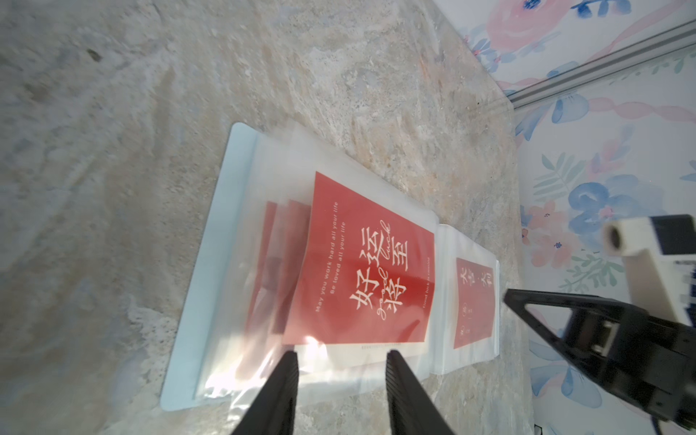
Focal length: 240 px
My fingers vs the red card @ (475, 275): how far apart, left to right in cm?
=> It comes to 17.7 cm to the right.
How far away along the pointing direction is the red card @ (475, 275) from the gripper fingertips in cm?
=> The red card @ (475, 275): 19.7 cm.
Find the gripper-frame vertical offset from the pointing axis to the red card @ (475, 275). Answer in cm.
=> Move the gripper 11.9 cm down.
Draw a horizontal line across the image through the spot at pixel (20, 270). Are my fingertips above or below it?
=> In the image, the fingertips are below the spot at pixel (20, 270).
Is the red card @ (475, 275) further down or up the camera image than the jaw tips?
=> In the camera image, the red card @ (475, 275) appears further up.
